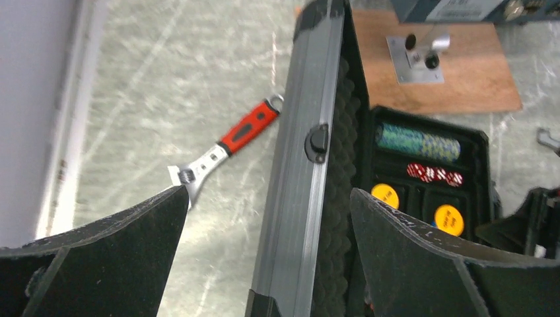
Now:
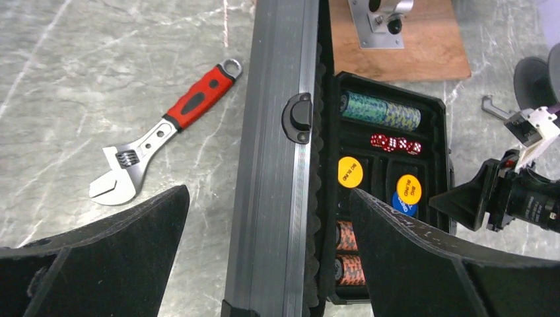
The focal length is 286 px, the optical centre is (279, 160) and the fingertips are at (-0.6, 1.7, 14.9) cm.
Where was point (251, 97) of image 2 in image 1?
[281, 127]
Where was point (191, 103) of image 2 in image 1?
[240, 132]
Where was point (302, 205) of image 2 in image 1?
[317, 214]
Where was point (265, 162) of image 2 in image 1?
[289, 177]
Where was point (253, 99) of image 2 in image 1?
[284, 129]
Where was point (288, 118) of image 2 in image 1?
[309, 143]
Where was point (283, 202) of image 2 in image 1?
[302, 210]
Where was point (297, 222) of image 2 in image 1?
[311, 228]
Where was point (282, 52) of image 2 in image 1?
[308, 91]
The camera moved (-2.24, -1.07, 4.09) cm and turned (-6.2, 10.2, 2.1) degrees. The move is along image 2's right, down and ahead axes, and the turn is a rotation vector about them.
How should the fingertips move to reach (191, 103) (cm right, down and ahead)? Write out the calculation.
In image 1: (240, 132)
Lens distortion: small
Corrected for the turn = (240, 132) rotated by (6.2, -10.2, -2.1) degrees = (183, 101)
Disparity in x = 183 − 191 = -8 px, too small to triangulate
Estimated depth ≈ 36.7 cm
Right of the camera = (x − centre x) × depth ÷ focal length = (191 − 279) × 36.7 ÷ 286 = -11.3 cm
Down from the camera = (y − centre y) × depth ÷ focal length = (103 − 160) × 36.7 ÷ 286 = -7.3 cm
From the fingertips = (right, down, depth) − fingertips = (-11.3, -7.3, 36.7) − (-0.6, 1.7, 14.9) = (-10.7, -9.0, 21.8) cm
Between the fingers? no
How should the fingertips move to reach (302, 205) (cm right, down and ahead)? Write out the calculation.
In image 1: (317, 214)
Lens distortion: small
Corrected for the turn = (317, 214) rotated by (6.2, -10.2, -2.1) degrees = (267, 182)
Disparity in x = 267 − 302 = -35 px
Pixels from centre = 267 − 279 = -12 px
Depth = (focal length × move right − pixels from centre × move ahead) ÷ disparity = (286 × (-2.24) − (-12) × 4.09) ÷ (-35) = (-640.64 − (-49.08)) ÷ (-35) = -591.56 ÷ (-35) = 16.9 cm
Right of the camera = (x − centre x) × depth ÷ focal length = (302 − 279) × 16.9 ÷ 286 = 1.4 cm
Down from the camera = (y − centre y) × depth ÷ focal length = (205 − 160) × 16.9 ÷ 286 = 2.7 cm
From the fingertips = (right, down, depth) − fingertips = (1.4, 2.7, 16.9) − (-0.6, 1.7, 14.9) = (2.0, 1.0, 2.0) cm
Between the fingers? no
